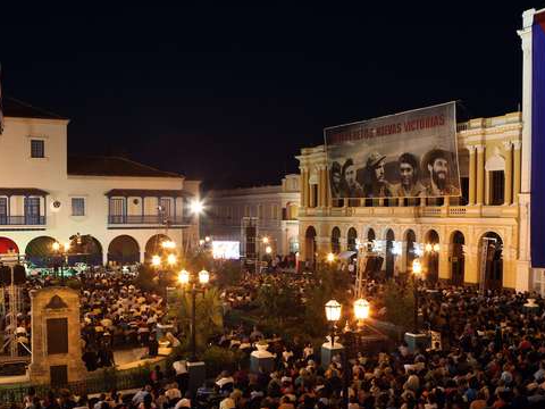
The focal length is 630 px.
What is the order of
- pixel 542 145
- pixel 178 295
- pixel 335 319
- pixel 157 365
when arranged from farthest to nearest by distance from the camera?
pixel 542 145 → pixel 178 295 → pixel 157 365 → pixel 335 319

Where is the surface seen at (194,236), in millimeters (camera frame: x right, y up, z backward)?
(-6229, -2592, -49843)

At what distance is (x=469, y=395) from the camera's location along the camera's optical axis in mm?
12682

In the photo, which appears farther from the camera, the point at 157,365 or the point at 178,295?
the point at 178,295

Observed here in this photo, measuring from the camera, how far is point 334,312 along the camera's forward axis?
1109cm

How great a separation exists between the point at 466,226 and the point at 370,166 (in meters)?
8.26

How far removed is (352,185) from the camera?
46.2 meters

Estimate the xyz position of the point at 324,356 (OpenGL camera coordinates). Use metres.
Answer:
(1.38, -4.09, -17.03)

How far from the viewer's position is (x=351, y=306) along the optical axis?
77.1 ft

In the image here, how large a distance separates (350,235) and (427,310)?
82.5ft

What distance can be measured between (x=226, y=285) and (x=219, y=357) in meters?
15.9

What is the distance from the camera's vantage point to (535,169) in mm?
30489

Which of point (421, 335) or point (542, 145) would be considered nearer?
point (421, 335)

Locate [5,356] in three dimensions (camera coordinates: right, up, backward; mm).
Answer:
(-8597, -4881, -19441)

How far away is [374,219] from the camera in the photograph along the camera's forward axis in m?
46.0

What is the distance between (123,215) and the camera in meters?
46.0

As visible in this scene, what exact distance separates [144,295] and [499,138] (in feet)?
74.3

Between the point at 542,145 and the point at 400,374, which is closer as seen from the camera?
the point at 400,374

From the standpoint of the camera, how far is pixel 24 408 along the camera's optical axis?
1179 centimetres

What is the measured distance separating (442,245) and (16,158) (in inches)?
1156

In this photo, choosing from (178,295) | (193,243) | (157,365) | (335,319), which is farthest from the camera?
(193,243)

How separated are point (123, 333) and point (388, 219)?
2697cm

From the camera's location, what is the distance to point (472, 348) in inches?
720
